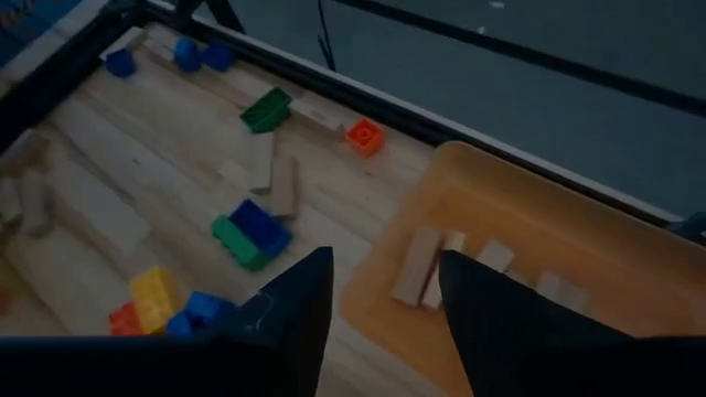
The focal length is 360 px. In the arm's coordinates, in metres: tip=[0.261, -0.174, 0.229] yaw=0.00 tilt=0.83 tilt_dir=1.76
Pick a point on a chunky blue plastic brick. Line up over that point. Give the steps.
Chunky blue plastic brick: at (268, 235)
Going straight down, the gripper lands at: (423, 335)
Error right in the picture ~ -0.146 m
Error up in the picture ~ 0.096 m
Picture right, in the arm's axes = (cos(yaw), sin(yaw)) = (cos(0.00), sin(0.00)) = (1.000, 0.000)
Picture up, in the arm's axes = (-sin(yaw), cos(yaw)) = (0.000, 1.000)
Move = error right * picture right + error up * picture up = -0.146 * (1.000, 0.000) + 0.096 * (0.000, 1.000) = (-0.146, 0.096) m
New position = tip + move = (0.261, -0.174) + (-0.146, 0.096) = (0.115, -0.078) m
Distance to move = sqrt((-0.146)**2 + 0.096**2) = 0.175 m
Lined up to begin with (within 0.02 m)? 0.175 >= 0.02, so no
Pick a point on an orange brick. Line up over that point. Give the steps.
Orange brick: at (366, 133)
Going straight down, the gripper lands at: (423, 335)
Error right in the picture ~ -0.045 m
Error up in the picture ~ 0.211 m
Picture right, in the arm's axes = (cos(yaw), sin(yaw)) = (cos(0.00), sin(0.00)) = (1.000, 0.000)
Picture up, in the arm's axes = (-sin(yaw), cos(yaw)) = (0.000, 1.000)
Move = error right * picture right + error up * picture up = -0.045 * (1.000, 0.000) + 0.211 * (0.000, 1.000) = (-0.045, 0.211) m
New position = tip + move = (0.261, -0.174) + (-0.045, 0.211) = (0.216, 0.037) m
Distance to move = sqrt((-0.045)**2 + 0.211**2) = 0.216 m
Lined up to begin with (within 0.02 m)? 0.216 >= 0.02, so no
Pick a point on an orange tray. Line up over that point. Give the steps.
Orange tray: at (638, 266)
Going straight down, the gripper lands at: (423, 335)
Error right in the picture ~ 0.189 m
Error up in the picture ~ 0.052 m
Picture right, in the arm's axes = (cos(yaw), sin(yaw)) = (cos(0.00), sin(0.00)) = (1.000, 0.000)
Picture up, in the arm's axes = (-sin(yaw), cos(yaw)) = (0.000, 1.000)
Move = error right * picture right + error up * picture up = 0.189 * (1.000, 0.000) + 0.052 * (0.000, 1.000) = (0.189, 0.052) m
New position = tip + move = (0.261, -0.174) + (0.189, 0.052) = (0.450, -0.122) m
Distance to move = sqrt(0.189**2 + 0.052**2) = 0.196 m
Lined up to begin with (within 0.02 m)? 0.196 >= 0.02, so no
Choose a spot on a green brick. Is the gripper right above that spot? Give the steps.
Green brick: at (236, 243)
Going straight down, the gripper lands at: (423, 335)
Error right in the picture ~ -0.176 m
Error up in the picture ~ 0.087 m
Picture right, in the arm's axes = (cos(yaw), sin(yaw)) = (cos(0.00), sin(0.00)) = (1.000, 0.000)
Picture up, in the arm's axes = (-sin(yaw), cos(yaw)) = (0.000, 1.000)
Move = error right * picture right + error up * picture up = -0.176 * (1.000, 0.000) + 0.087 * (0.000, 1.000) = (-0.176, 0.087) m
New position = tip + move = (0.261, -0.174) + (-0.176, 0.087) = (0.085, -0.087) m
Distance to move = sqrt((-0.176)**2 + 0.087**2) = 0.196 m
Lined up (within 0.02 m)? 0.196 >= 0.02, so no
